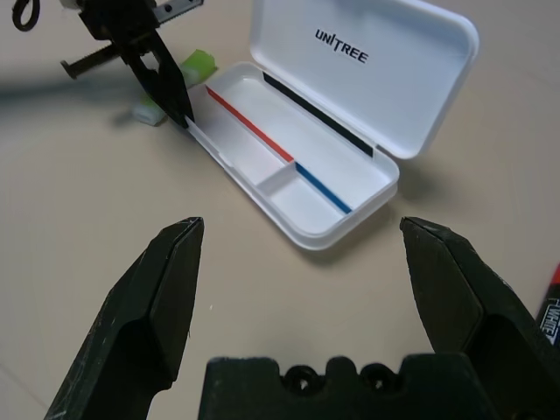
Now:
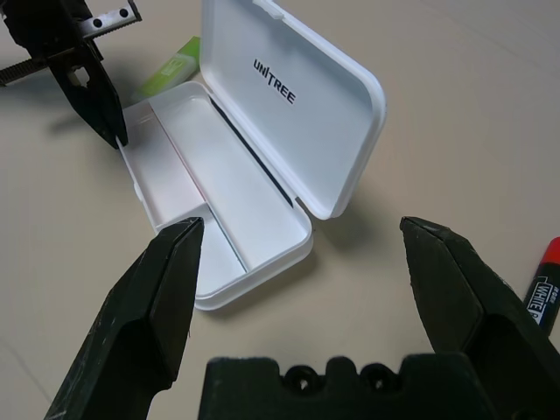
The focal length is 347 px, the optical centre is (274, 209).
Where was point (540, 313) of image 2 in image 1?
hidden
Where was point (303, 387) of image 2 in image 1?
on the gripper
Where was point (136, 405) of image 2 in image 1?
on the gripper
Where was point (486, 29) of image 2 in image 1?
[475, 61]
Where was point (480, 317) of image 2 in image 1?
on the gripper
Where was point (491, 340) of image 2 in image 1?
on the gripper
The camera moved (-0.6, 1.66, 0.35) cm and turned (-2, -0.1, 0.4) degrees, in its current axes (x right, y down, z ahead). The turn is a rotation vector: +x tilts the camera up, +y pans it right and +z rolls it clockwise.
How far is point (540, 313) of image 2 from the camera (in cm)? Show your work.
In image 1: hidden, so can't triangulate
Depth: about 19.6 cm
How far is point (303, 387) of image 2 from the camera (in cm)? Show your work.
In image 1: it moves with the camera, so can't triangulate
Depth: about 6.2 cm
